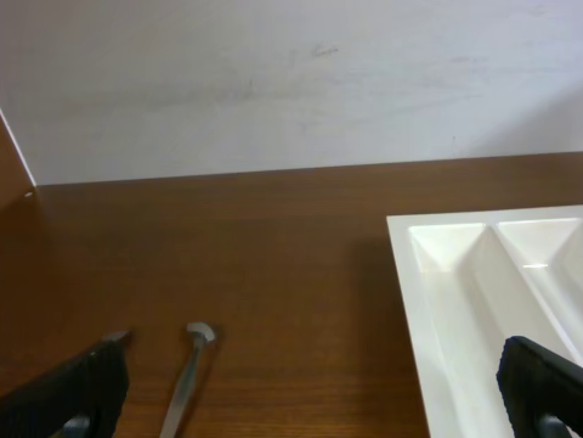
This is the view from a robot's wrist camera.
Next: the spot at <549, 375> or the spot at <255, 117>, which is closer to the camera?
spot at <549, 375>
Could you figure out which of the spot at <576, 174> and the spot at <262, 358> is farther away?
spot at <576, 174>
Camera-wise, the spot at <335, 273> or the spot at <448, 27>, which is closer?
spot at <335, 273>
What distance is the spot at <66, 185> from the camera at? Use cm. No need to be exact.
68
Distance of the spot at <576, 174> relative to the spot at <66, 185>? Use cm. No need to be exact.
78
